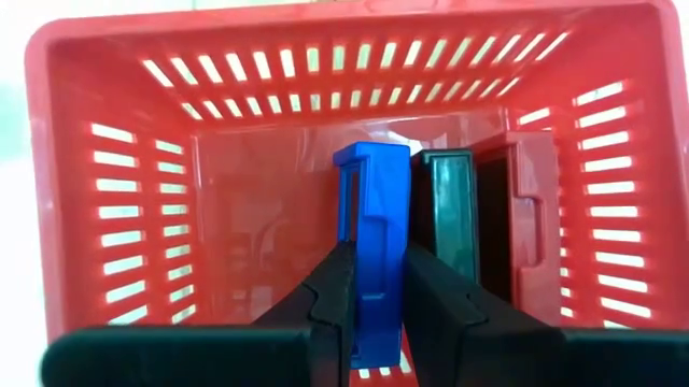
What distance is the flat blue rectangle at (370, 219) from the camera at (centimeters)?
9.5

Find the distance between the flat blue rectangle at (370, 219) and the red tray at (128, 161). In centimeters, please.
7.0

Using depth, how far is the spot at pixel (109, 180) from the spot at pixel (154, 219) (centimeters)?
2.0

